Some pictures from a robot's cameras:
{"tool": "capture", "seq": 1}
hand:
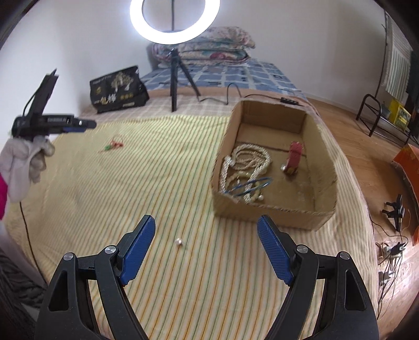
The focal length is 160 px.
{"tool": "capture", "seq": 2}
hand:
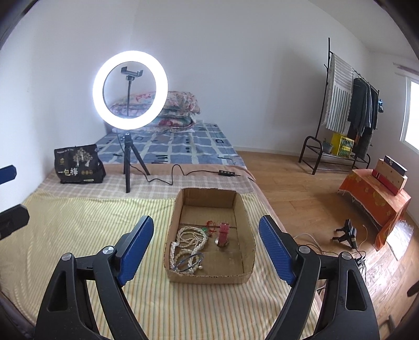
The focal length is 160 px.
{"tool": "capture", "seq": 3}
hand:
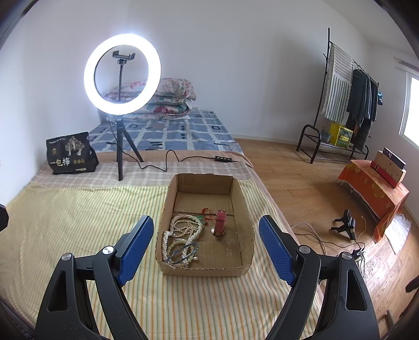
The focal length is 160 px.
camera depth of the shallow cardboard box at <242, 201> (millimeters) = 365
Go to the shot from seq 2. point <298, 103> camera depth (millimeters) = 1645
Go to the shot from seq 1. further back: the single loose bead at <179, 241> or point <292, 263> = single loose bead at <179, 241>
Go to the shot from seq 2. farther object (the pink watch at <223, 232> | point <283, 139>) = point <283, 139>
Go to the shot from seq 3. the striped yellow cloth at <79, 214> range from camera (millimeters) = 332
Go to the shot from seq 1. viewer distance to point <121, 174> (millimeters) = 284
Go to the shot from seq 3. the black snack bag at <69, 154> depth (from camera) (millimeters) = 449
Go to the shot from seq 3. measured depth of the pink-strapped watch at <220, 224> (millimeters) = 313
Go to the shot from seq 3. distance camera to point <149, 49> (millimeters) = 320
